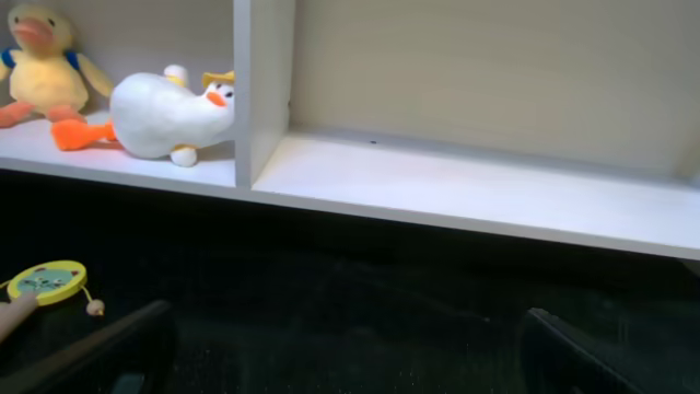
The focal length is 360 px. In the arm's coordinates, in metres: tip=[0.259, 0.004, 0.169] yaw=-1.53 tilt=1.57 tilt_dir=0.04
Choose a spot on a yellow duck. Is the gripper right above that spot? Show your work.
Yellow duck: at (45, 67)
Going straight down, the gripper lands: below the picture
Error right in the picture ≈ -0.319 m
Error up in the picture ≈ 0.312 m
Picture right, in the arm's axes = (cos(yaw), sin(yaw)) = (cos(-1.53), sin(-1.53)) = (0.041, -0.999)
Picture up, in the arm's axes = (-sin(yaw), cos(yaw)) = (0.999, 0.041)
Move = error right · picture right + error up · picture up = -0.319 · (0.041, -0.999) + 0.312 · (0.999, 0.041) = (0.299, 0.331) m
New position = tip + move = (0.259, 0.004) + (0.299, 0.331) = (0.558, 0.335) m
Length of the move = √(0.299² + 0.331²) = 0.446 m
Lined up (within 0.02 m)? 0.446 ≥ 0.02, so no
